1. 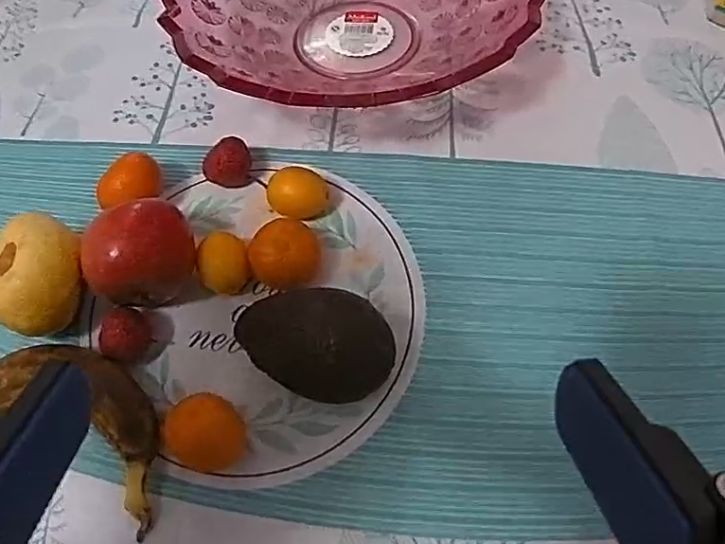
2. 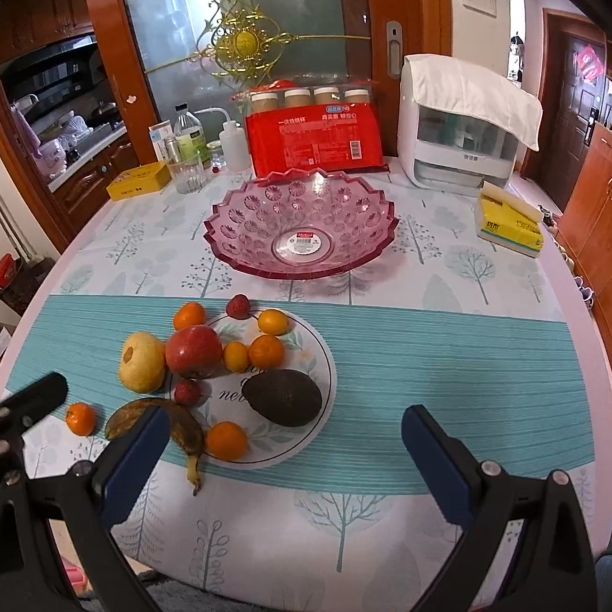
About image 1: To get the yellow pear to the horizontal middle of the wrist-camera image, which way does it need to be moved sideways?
right
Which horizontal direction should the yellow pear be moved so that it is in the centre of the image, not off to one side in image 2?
right
